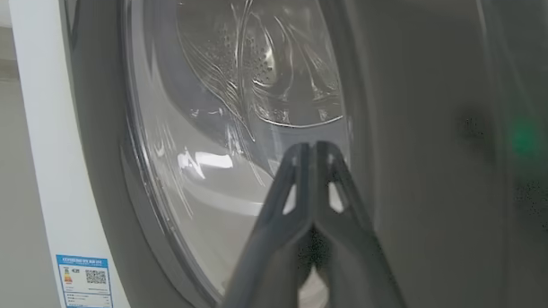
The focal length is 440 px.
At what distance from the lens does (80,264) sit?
2.048ft

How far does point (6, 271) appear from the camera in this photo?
758mm

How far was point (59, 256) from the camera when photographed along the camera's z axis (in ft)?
2.015

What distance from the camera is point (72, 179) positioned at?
54.6 centimetres

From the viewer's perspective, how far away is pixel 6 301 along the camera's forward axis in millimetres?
715

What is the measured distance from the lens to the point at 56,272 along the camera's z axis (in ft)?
2.071

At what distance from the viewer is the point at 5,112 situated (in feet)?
3.726

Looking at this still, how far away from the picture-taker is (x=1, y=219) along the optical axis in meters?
0.846
